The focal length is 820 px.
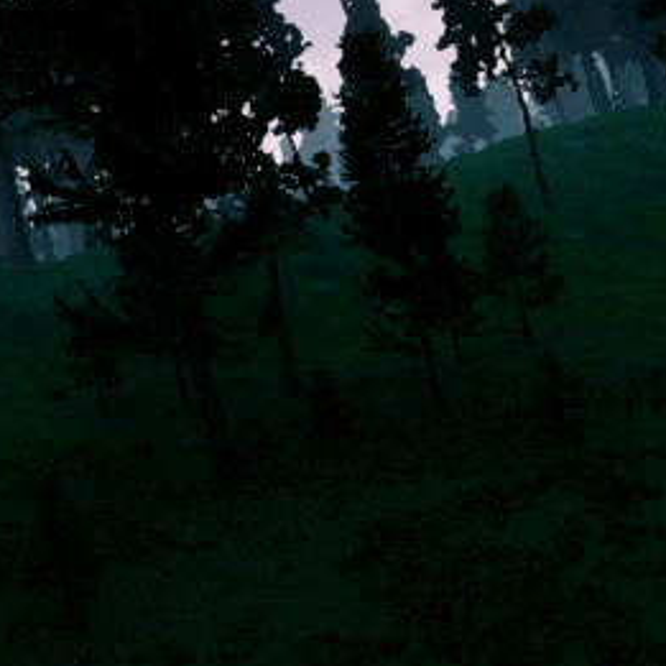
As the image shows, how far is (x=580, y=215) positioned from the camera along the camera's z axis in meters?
66.5

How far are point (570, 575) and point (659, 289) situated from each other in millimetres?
36209

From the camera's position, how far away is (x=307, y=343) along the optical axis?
53968 mm

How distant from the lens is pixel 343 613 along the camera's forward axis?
65.8ft

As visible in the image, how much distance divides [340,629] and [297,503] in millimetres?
9391

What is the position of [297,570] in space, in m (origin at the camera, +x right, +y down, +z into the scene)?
(-1.17, 6.32, 22.90)

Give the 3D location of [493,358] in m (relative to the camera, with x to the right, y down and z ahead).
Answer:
(7.95, 1.11, 44.58)

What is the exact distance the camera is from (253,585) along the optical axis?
22.2 m

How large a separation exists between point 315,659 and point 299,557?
5.82 m

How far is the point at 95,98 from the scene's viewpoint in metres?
26.1

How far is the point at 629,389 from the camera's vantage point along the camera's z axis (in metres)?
35.0

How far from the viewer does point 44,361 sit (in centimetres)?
5725

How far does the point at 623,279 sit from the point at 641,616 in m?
40.8

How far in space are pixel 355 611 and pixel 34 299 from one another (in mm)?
56361

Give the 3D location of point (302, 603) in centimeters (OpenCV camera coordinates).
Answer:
(-94, 652, 2079)

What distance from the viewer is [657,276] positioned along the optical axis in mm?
54522

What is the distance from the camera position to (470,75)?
65.3m

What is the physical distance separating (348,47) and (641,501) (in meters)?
20.1
